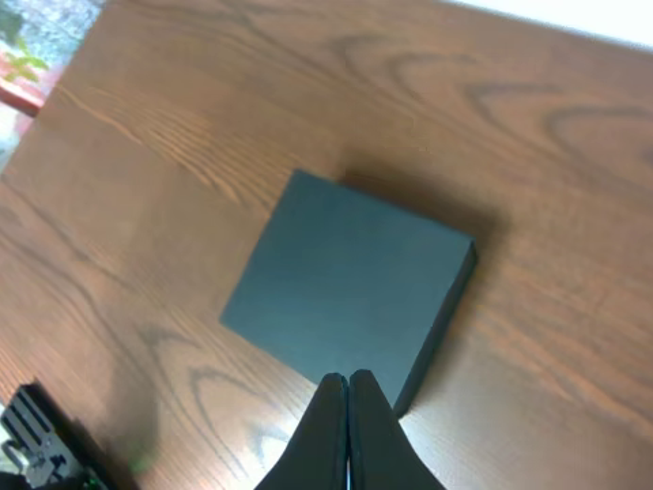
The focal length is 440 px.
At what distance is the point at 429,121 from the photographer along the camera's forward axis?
0.516 m

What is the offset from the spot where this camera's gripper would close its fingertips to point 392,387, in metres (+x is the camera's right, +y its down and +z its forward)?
(0.055, 0.090, 0.288)

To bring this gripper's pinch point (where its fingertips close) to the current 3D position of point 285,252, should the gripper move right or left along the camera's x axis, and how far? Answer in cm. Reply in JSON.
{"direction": "left", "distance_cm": 4.5}

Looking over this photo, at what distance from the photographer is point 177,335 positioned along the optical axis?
587mm

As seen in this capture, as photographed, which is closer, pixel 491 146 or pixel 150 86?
pixel 491 146

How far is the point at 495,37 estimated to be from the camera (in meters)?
0.508

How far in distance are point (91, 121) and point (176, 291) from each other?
1.215 feet

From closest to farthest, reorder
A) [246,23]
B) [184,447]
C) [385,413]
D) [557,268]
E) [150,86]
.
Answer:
[385,413]
[557,268]
[184,447]
[246,23]
[150,86]

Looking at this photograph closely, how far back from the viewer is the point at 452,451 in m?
0.427

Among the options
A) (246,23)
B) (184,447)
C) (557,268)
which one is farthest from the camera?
(246,23)

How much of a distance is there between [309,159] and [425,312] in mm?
272

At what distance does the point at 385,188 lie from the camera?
51.8 cm

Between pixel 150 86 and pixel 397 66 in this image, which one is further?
pixel 150 86

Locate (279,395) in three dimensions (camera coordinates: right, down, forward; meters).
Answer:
(-0.054, 0.174, 0.512)

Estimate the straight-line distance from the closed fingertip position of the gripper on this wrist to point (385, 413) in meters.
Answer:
0.022

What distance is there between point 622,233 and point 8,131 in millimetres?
996

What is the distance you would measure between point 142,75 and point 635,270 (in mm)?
746

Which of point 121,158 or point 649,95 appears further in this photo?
point 121,158

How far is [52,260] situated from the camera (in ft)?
2.347

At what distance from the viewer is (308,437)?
6.8 centimetres

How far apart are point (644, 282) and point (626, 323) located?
42 mm

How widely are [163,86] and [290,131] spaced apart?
261 millimetres

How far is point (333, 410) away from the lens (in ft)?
0.250

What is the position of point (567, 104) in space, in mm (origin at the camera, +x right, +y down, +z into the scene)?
(258, -150, 459)

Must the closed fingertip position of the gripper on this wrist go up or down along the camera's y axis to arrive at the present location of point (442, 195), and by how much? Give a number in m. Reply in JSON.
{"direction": "up", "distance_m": 0.090}

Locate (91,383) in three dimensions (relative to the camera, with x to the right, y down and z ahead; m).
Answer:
(-0.328, 0.193, 0.626)

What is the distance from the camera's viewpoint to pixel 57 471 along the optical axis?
0.568 metres
